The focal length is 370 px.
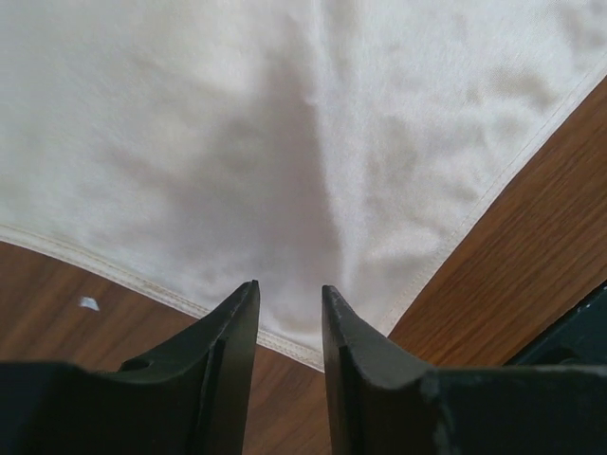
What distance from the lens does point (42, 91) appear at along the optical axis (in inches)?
5.39

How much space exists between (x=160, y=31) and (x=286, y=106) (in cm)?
5.3

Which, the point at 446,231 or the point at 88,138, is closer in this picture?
the point at 88,138

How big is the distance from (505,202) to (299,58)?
0.12 metres

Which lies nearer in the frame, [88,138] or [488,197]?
[88,138]

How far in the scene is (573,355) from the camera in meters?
0.23

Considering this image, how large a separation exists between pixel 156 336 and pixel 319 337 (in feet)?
0.28

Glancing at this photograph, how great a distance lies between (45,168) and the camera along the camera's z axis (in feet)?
0.49

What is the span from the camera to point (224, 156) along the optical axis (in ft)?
0.51

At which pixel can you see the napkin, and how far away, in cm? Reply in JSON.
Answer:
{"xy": [285, 124], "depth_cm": 15.3}

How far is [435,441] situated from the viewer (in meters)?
0.03

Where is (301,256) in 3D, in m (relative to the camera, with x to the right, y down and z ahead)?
(-0.004, 0.013, 0.180)

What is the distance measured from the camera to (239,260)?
0.18 meters

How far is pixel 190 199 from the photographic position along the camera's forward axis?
0.16 metres

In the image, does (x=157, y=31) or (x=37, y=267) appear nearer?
(x=157, y=31)

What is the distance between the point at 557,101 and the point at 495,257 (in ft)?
0.26

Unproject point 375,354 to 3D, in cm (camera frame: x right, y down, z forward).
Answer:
(1.4, 2.7, 7.9)

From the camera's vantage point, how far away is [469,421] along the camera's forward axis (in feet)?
0.10
